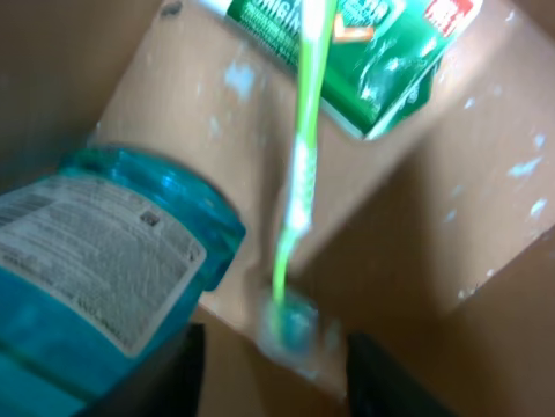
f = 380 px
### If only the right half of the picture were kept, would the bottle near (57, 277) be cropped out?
Yes.

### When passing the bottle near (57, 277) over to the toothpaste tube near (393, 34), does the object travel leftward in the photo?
No.

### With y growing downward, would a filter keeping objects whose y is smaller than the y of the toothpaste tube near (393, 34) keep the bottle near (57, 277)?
No.

